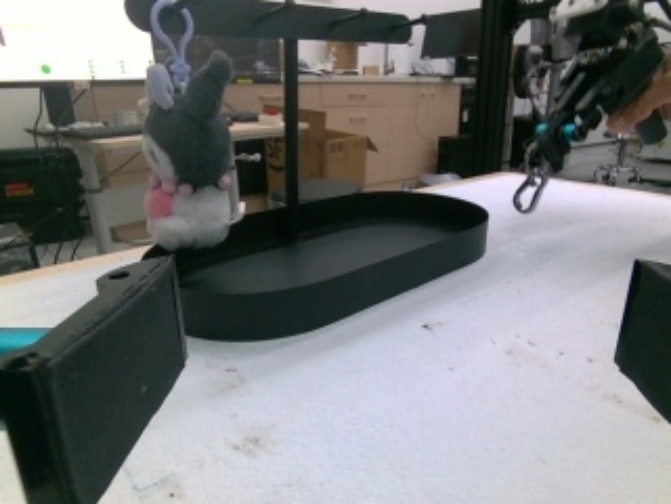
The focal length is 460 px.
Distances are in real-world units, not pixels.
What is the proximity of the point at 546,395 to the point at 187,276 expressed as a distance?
0.848ft

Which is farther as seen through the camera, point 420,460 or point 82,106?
point 82,106

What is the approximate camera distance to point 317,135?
2.221 metres

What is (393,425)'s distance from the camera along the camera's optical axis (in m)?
0.193

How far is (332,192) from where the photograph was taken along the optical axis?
1.450m

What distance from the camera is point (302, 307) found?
0.262m

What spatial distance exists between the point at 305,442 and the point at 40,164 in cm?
268.9

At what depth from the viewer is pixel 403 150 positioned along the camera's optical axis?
330.8 centimetres

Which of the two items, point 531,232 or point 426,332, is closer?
point 426,332

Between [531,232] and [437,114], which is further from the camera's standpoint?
[437,114]

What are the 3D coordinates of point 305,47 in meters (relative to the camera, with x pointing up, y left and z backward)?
(1.305, 0.191, -2.908)

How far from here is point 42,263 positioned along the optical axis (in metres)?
2.254

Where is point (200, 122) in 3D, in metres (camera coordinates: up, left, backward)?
(0.082, 0.086, -0.294)

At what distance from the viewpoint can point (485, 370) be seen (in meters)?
0.227

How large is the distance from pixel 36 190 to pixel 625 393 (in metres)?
2.782

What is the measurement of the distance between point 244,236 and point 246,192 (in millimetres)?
2167

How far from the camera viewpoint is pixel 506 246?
402mm
